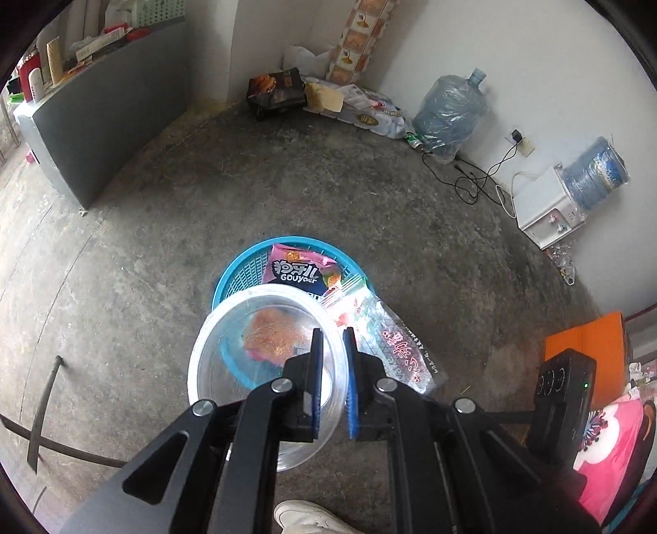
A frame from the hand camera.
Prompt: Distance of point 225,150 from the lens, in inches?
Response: about 27.1 inches

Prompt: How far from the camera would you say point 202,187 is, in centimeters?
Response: about 62.0 centimeters

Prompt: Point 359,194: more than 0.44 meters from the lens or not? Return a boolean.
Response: true

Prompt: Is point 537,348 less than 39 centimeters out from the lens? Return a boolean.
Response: false

